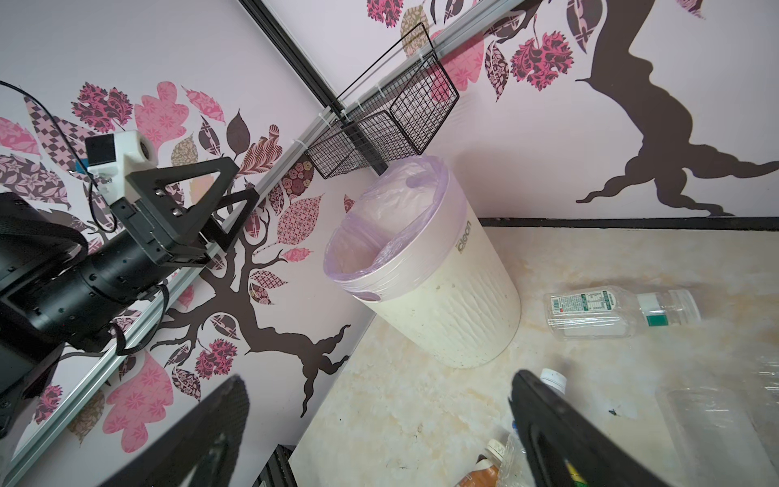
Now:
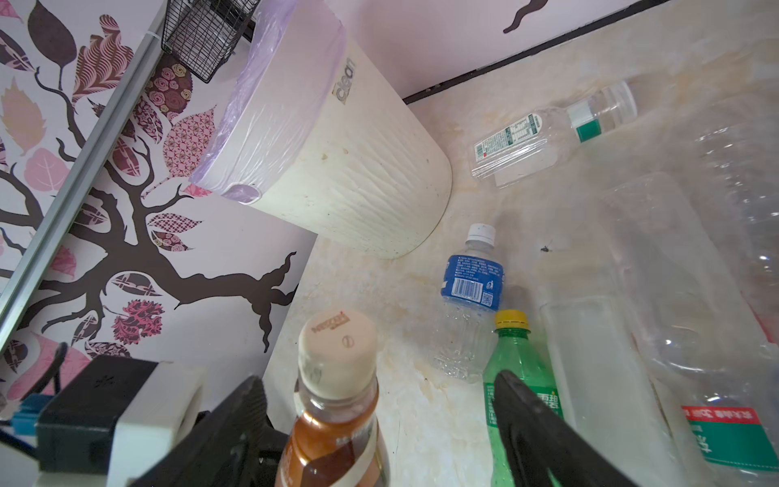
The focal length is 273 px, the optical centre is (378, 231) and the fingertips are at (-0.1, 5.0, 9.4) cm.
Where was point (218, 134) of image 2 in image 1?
[373, 257]
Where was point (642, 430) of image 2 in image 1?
out of view
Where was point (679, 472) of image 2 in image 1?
out of view
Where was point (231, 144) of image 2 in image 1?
[382, 270]
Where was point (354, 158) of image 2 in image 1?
[457, 291]
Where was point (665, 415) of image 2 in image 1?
out of view
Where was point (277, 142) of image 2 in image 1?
[412, 274]
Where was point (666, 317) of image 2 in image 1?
out of view
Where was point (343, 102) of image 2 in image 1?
[460, 252]
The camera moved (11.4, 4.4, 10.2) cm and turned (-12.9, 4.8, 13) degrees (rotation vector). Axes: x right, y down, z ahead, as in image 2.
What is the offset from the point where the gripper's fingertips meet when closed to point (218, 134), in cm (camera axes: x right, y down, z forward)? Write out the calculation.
Match in image 1: (373, 257)
Lens distortion: small
Corrected for the turn = (373, 257) rotated by (12.9, -4.8, -13) degrees = (349, 199)
Disparity in x = 349 - 218 = 131 px
Pixels from centre = 349 - 378 = -29 px
Depth = (focal length * move right - pixels from centre * move ahead) / disparity = (273 * 11.4 - (-29) * 10.2) / 131 = (3112.2 - (-295.8)) / 131 = 3408 / 131 = 26.0 cm
Right of the camera: about -15.3 cm
Down from the camera: about -8.7 cm
From the fingertips = (right, down, depth) - fingertips = (-15.3, -8.7, 26.0) - (-0.1, 5.0, 9.4) = (-15.2, -13.7, 16.6) cm
Between the fingers? no
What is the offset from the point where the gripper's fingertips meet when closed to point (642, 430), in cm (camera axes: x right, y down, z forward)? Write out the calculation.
Match in image 1: out of view, so can't triangulate
Depth: about 17.5 cm
Right of the camera: about 17.0 cm
Down from the camera: about 12.0 cm
From the fingertips = (right, down, depth) - fingertips = (17.0, 12.0, 17.5) - (-0.1, 5.0, 9.4) = (17.1, 7.0, 8.1) cm
Between the fingers? no
